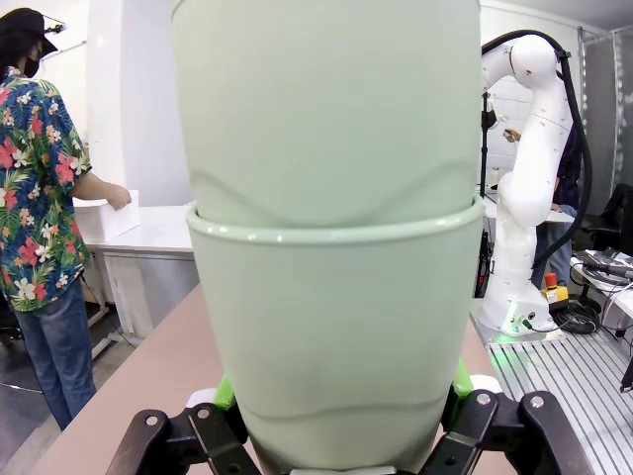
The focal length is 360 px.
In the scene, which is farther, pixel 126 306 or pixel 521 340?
pixel 126 306

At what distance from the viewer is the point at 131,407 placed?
0.425 m

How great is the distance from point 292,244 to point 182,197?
260.2 cm

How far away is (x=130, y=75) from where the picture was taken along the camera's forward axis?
1.700 m

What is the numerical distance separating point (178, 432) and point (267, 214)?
72 mm

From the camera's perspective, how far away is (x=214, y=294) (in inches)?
3.11

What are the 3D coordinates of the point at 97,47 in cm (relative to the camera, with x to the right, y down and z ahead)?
(-126.1, -112.9, 155.3)

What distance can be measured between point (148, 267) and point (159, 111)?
1.009m

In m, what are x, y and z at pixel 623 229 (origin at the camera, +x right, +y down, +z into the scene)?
(2.276, -0.116, 1.975)

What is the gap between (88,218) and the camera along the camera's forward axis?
127.9cm

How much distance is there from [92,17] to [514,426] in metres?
2.408

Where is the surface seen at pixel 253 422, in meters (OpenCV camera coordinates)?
(-0.018, 0.050, 0.091)

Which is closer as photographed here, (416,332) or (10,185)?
(416,332)

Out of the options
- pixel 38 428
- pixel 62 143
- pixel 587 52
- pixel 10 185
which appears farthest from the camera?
pixel 587 52

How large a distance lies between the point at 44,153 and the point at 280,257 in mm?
1032

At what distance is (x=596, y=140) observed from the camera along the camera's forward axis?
2880 mm

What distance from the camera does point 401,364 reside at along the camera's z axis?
0.076m

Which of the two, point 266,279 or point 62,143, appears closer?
point 266,279

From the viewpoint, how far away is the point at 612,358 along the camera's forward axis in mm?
653

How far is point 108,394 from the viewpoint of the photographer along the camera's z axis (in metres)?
0.443

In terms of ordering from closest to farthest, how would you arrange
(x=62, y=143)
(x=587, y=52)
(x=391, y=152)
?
1. (x=391, y=152)
2. (x=62, y=143)
3. (x=587, y=52)

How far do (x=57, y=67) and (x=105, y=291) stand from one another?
223.0cm

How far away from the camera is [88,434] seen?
35.9cm
